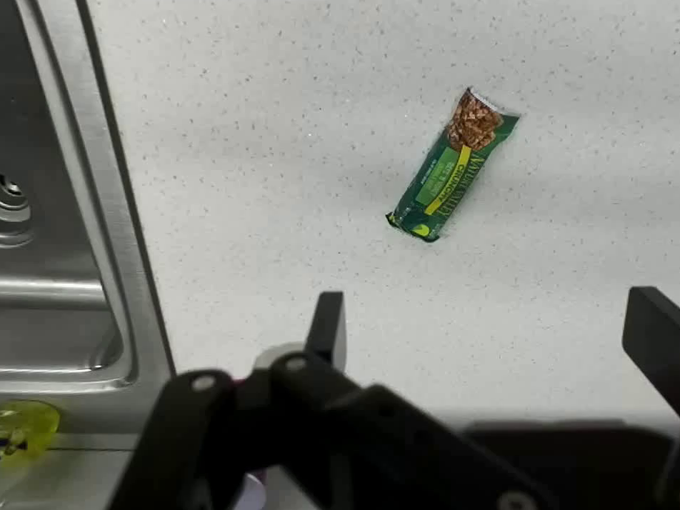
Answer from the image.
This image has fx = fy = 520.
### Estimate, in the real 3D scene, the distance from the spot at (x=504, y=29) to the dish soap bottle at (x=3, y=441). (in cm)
64.5 centimeters

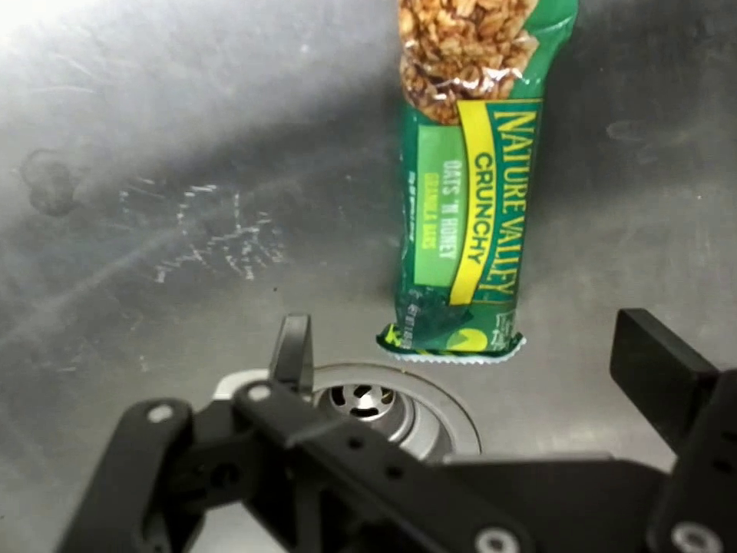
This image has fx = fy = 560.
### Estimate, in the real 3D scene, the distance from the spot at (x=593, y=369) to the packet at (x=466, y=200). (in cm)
10.6 centimeters

